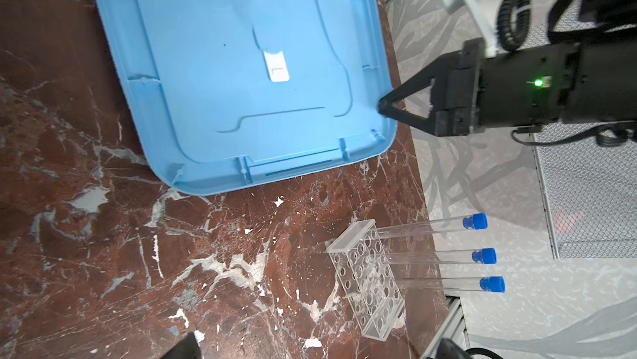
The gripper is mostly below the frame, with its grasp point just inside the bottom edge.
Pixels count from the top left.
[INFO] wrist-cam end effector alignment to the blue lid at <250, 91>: Left by 2.3 in / up by 3.2 in
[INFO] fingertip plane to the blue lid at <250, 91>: 7.8 in
